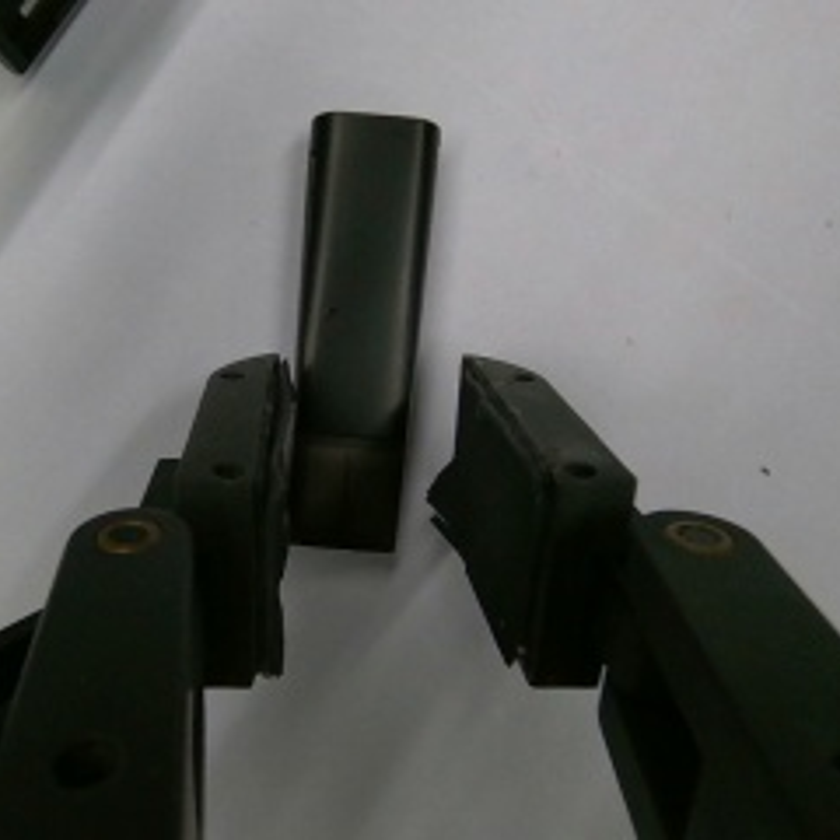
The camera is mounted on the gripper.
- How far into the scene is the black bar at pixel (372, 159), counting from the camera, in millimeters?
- About 105 millimeters
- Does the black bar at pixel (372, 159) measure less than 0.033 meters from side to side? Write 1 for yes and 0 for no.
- 1
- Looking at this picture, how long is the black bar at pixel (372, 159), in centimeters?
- About 6.0 centimeters
